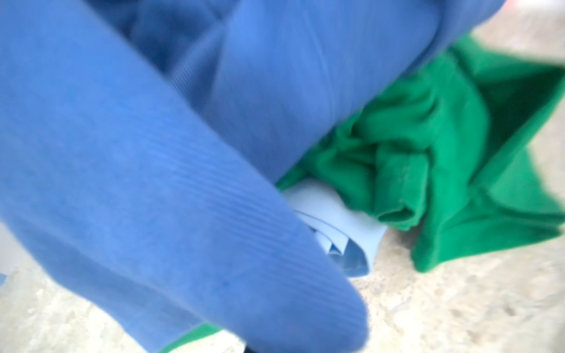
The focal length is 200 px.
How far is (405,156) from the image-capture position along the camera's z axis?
0.323ft

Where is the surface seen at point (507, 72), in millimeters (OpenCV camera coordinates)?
(127, -56, 110)

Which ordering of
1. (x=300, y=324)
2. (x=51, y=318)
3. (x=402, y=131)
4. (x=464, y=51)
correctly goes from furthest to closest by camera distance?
(x=51, y=318)
(x=464, y=51)
(x=402, y=131)
(x=300, y=324)

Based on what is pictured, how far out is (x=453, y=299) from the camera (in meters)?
0.133

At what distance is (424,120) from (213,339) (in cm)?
19.6

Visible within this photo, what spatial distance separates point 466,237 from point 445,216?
41 millimetres

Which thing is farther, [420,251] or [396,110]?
[420,251]

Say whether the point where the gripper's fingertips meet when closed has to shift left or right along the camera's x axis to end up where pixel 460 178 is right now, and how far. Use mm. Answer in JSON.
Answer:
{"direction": "right", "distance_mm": 101}

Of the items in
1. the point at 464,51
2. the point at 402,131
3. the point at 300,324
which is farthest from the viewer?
the point at 464,51

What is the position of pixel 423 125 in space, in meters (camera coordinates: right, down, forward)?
(0.070, -0.025, 0.096)

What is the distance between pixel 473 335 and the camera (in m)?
0.126

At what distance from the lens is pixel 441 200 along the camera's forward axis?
0.108 m

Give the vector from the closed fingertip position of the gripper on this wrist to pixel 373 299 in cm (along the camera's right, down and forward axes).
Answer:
(6.9, 2.9, 4.7)

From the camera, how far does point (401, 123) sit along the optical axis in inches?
3.91

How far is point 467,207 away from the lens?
0.120 metres

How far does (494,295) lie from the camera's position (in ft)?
0.423

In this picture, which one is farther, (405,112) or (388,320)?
(388,320)

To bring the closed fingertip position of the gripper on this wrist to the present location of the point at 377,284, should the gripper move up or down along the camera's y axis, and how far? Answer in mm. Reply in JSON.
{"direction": "down", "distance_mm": 20}

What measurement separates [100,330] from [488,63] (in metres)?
0.340

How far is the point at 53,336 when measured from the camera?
0.182 metres

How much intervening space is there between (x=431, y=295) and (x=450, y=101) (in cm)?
11.8

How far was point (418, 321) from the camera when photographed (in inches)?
5.25

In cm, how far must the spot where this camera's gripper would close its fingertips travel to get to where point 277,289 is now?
4.4

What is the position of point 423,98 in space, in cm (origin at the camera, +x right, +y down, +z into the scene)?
(7.4, -3.9, 10.1)

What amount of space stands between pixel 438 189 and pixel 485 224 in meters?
0.057
